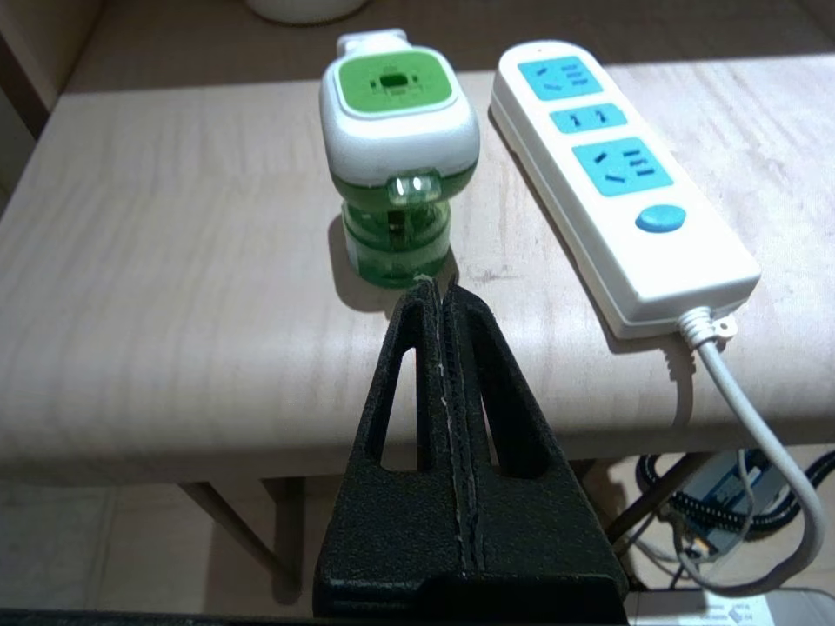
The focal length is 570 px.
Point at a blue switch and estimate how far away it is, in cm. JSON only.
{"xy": [557, 76], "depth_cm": 27.1}
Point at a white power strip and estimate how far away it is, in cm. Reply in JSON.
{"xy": [665, 263], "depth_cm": 20.8}
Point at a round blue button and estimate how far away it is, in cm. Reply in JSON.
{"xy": [662, 218], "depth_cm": 21.6}
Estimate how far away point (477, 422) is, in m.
0.10
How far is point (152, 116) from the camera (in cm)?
31.1
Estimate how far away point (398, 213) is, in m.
0.21
